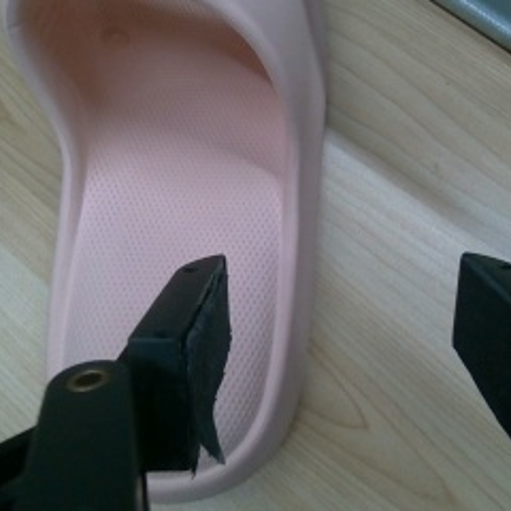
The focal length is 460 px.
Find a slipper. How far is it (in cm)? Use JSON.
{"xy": [175, 84], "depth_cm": 18.1}
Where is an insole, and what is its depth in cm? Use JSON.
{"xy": [179, 133], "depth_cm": 17.3}
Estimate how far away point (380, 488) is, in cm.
16.6
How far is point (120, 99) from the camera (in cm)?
17.7
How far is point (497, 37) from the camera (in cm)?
20.9
